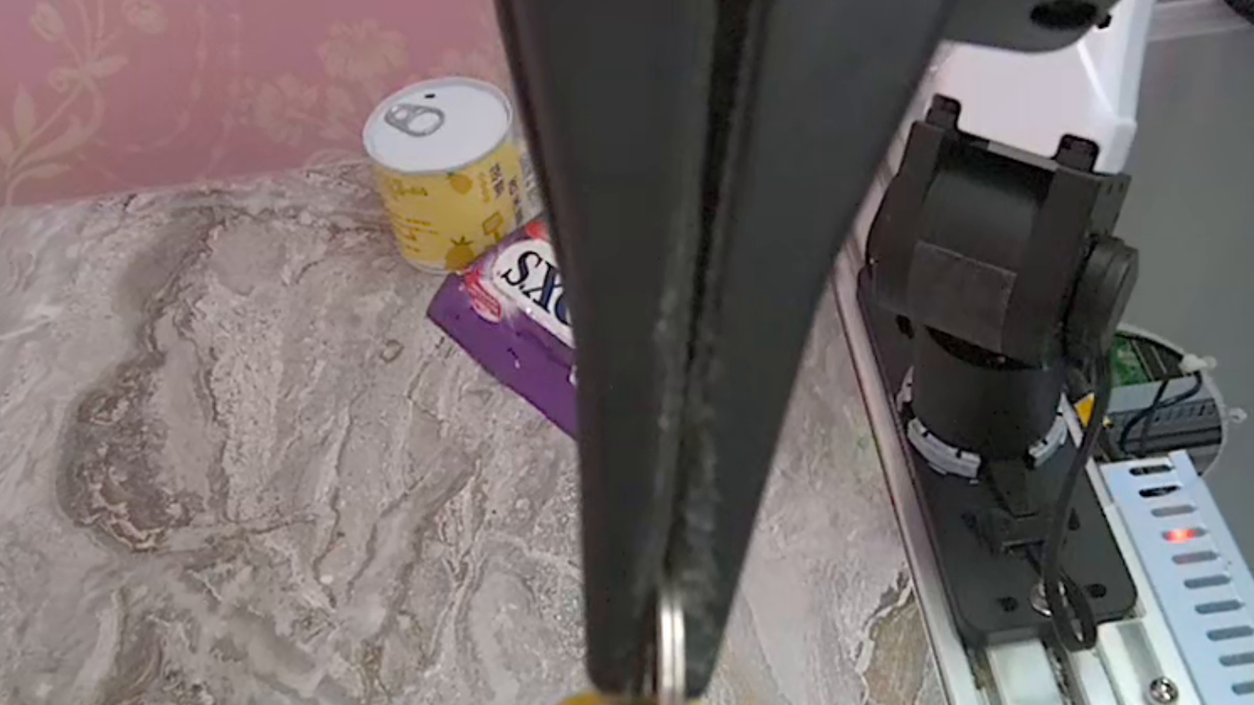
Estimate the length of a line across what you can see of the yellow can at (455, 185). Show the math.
Real span ≈ 8.9 cm
Edge pixels: (424, 81), (477, 257)
Apparent span = √((477 − 424)² + (257 − 81)²) = 184 px
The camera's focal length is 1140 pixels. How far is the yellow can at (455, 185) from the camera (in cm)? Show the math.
Depth = focal length × real span ÷ apparent span = 1140 × 8.9 ÷ 184 = 55.1 cm
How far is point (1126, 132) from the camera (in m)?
0.368
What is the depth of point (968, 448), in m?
0.464
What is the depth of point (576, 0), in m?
0.078
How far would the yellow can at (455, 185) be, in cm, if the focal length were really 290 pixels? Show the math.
Depth = focal length × real span ÷ apparent span = 290 × 8.9 ÷ 184 = 14.0 cm
